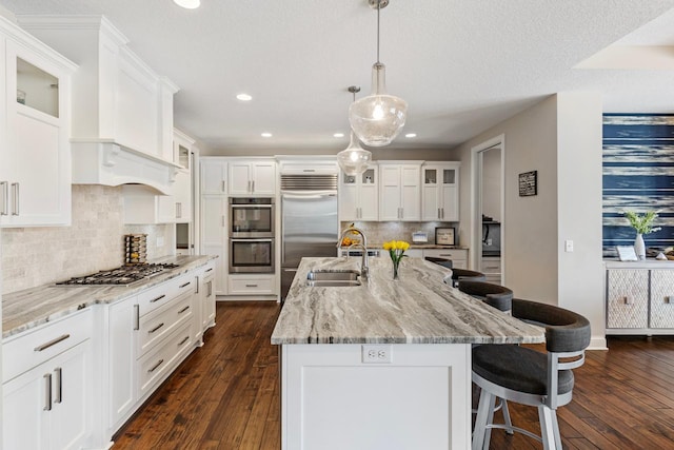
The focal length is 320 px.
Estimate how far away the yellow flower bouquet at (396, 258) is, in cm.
251.2
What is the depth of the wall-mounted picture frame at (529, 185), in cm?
362.3
